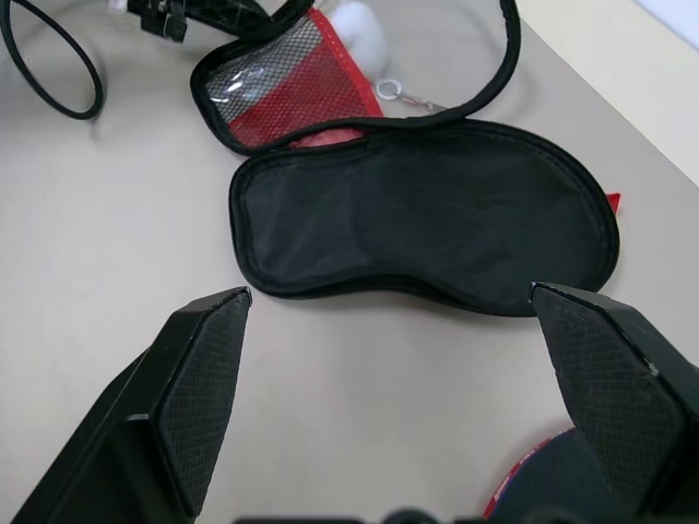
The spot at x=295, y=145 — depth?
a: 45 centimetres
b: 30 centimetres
b
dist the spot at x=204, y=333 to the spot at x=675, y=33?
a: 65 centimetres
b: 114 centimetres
a
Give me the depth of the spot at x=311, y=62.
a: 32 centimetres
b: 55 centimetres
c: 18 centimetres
a
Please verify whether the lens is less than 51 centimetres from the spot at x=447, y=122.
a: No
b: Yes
b
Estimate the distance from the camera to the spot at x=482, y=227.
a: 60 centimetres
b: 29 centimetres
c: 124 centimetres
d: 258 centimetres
b
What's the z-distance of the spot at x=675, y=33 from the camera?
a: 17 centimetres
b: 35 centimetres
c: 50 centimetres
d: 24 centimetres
c
